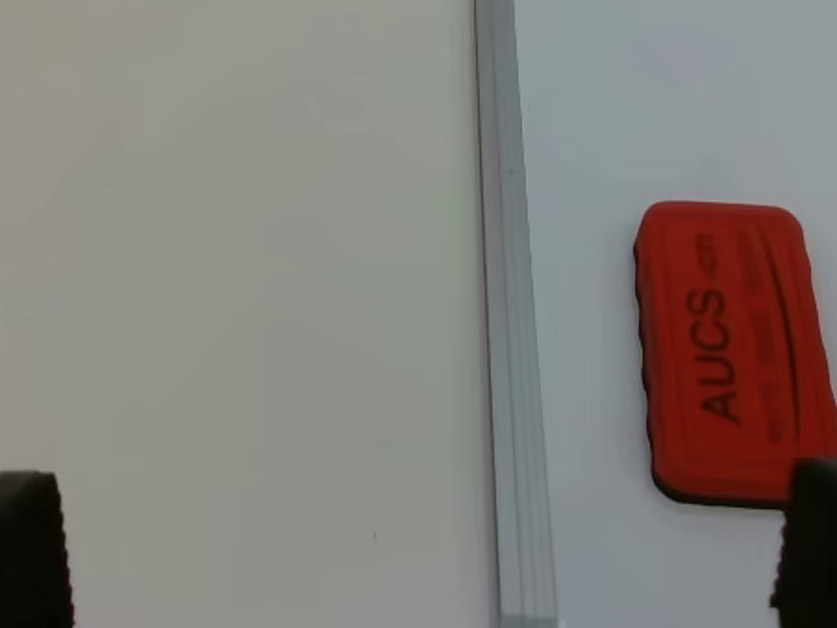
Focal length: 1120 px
The real width of the eraser is roughly six centimetres.
The distance between the camera and the whiteboard comes out to forty-eight centimetres.
The camera is separated from the bench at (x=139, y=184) by forty-five centimetres.
From where the picture was taken, the eraser is about thirty-seven centimetres away.
